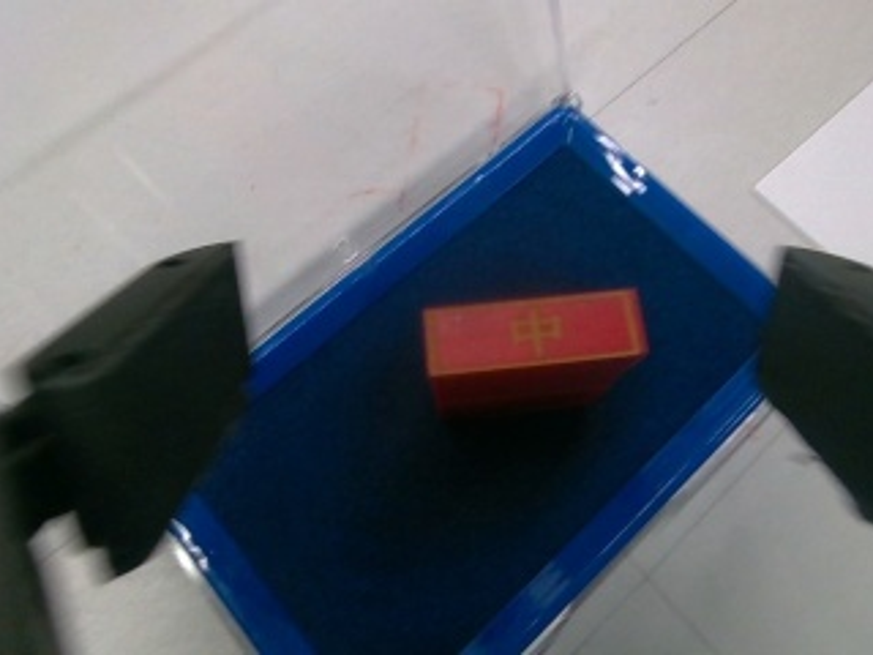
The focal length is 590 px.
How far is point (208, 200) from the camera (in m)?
0.159
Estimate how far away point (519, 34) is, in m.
0.175
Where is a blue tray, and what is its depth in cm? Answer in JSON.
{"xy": [647, 481], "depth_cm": 12.1}
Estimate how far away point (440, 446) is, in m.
0.125
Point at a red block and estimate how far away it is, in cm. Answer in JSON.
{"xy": [533, 345], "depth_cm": 8.9}
